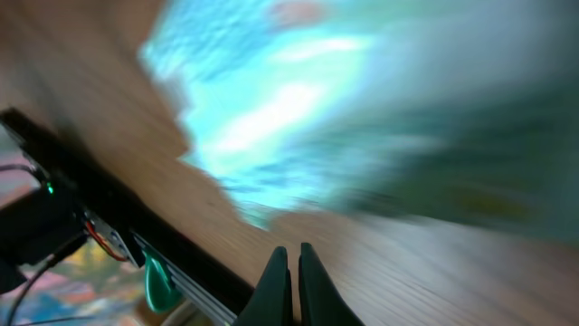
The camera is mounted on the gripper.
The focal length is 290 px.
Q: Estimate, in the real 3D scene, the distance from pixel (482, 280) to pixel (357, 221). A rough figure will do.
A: Around 4 cm, point to point.
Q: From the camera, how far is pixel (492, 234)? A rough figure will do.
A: Somewhere near 8 cm.
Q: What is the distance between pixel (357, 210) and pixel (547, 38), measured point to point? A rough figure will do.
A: Roughly 7 cm.
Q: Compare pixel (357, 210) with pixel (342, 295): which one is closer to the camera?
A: Pretty sure it's pixel (357, 210).
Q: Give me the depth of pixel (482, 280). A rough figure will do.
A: About 9 cm.
